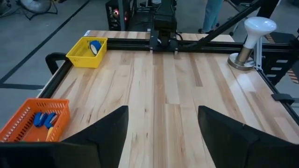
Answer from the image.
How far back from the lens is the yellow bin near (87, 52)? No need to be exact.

Roughly 26 in.

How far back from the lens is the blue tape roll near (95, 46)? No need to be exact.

Roughly 24 in.

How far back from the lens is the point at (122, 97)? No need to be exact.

Roughly 19 in.

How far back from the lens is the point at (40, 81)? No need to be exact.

Roughly 69 in.

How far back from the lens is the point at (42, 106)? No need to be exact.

Roughly 16 in.

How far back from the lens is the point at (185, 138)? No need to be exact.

Roughly 15 in.

